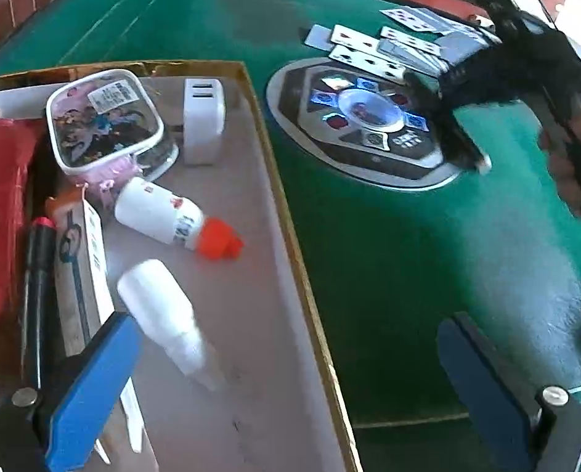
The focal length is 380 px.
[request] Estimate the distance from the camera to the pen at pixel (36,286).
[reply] Close to 0.146 meters.
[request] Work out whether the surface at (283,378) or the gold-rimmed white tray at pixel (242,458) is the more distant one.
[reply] The surface at (283,378) sits farther back.
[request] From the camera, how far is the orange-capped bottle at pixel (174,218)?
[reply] I'd say 0.187 meters.
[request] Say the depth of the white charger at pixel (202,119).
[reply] Looks like 0.211 meters.
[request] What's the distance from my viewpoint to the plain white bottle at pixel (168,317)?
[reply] Its depth is about 0.157 meters.
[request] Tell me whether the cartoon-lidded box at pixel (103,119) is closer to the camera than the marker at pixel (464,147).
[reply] Yes.
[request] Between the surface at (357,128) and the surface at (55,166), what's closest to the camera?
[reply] Should be the surface at (55,166).
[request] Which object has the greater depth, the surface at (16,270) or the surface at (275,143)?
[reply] I'd go with the surface at (275,143).
